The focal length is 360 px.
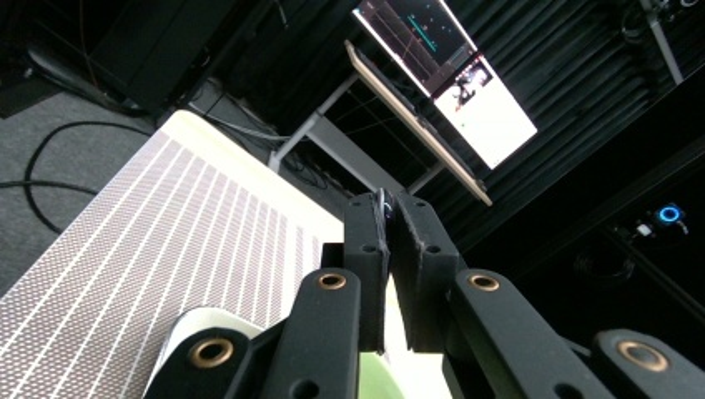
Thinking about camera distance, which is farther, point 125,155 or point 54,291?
point 125,155

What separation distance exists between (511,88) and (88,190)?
2232 millimetres

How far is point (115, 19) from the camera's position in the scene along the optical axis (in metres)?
1.29

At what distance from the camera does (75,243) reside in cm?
20.5

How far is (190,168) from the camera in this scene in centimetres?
32.9

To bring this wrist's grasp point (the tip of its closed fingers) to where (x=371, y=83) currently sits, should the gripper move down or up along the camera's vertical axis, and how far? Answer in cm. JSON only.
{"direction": "up", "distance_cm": 48.8}

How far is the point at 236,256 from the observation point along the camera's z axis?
11.68 inches

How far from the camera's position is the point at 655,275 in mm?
1323

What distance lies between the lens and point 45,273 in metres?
0.18

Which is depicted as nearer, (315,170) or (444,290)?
(444,290)

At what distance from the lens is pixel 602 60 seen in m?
2.21

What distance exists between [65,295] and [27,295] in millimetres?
15

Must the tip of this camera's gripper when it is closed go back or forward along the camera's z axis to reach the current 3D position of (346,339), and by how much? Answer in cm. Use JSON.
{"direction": "back", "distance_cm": 5.8}

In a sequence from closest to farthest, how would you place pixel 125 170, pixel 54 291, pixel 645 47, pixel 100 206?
1. pixel 54 291
2. pixel 100 206
3. pixel 125 170
4. pixel 645 47

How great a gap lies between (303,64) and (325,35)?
20.4cm

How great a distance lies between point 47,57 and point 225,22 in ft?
2.05

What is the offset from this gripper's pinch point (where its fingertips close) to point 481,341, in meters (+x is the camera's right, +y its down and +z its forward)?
(0.011, 0.016, -0.055)

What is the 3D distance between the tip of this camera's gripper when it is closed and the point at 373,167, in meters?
2.05

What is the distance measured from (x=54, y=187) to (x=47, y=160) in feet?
0.33

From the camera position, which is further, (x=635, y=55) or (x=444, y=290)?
(x=635, y=55)

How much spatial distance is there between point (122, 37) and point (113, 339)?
4.857 feet

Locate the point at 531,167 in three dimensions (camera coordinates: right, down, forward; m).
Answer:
(1.246, -0.228, 2.507)

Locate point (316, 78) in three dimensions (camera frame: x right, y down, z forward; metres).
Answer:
(-0.216, -0.731, 2.182)

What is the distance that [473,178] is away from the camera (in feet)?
6.38

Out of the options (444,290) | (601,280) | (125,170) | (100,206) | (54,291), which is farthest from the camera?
(601,280)

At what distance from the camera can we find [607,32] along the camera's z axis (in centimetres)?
213.6

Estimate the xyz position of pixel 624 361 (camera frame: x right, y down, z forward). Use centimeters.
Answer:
(3.9, 2.3, 5.1)
